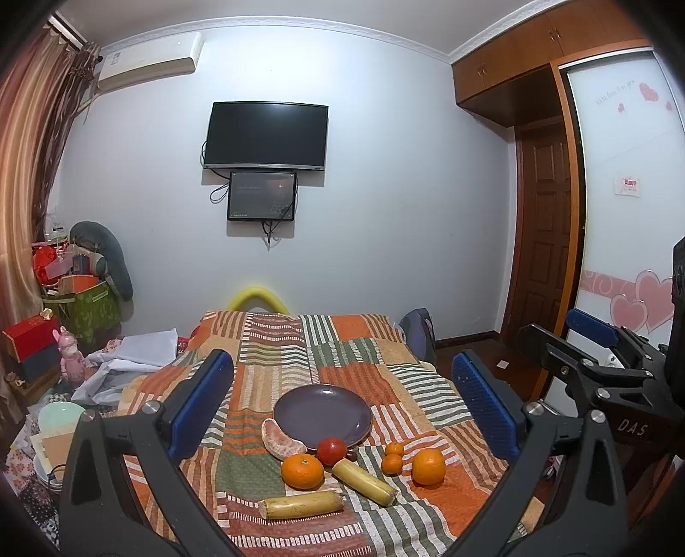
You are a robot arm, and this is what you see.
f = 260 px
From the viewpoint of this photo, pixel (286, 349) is 0.74 metres away.
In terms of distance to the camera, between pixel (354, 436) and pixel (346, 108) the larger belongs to pixel (346, 108).
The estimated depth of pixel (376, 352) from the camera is 0.76 metres.
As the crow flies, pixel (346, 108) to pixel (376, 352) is 1.52 metres.
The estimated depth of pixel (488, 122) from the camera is 1.79 metres.
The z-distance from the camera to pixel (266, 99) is 1.34 metres.
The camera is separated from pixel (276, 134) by 1.35 metres.
